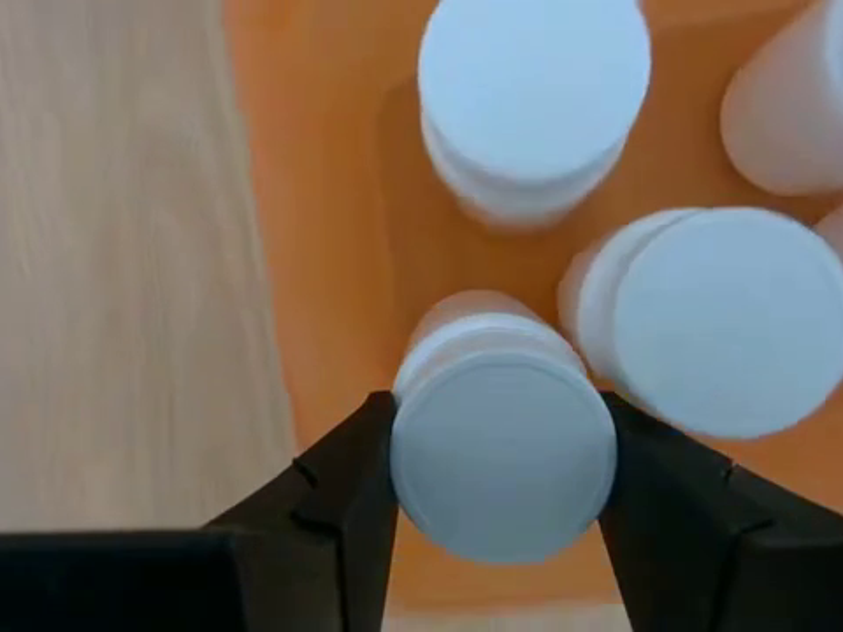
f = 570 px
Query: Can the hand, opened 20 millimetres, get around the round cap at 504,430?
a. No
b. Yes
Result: a.
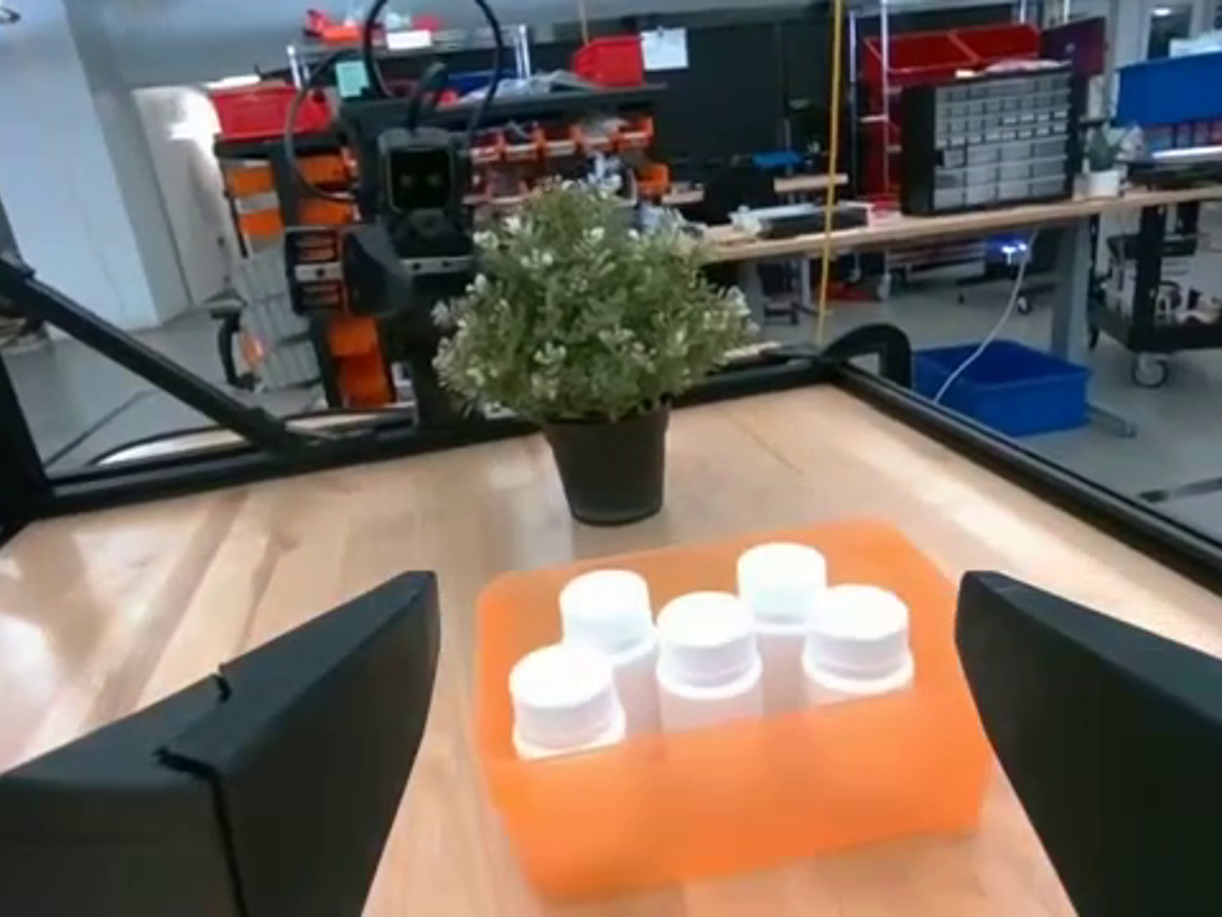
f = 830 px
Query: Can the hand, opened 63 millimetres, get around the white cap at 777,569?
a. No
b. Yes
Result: b.
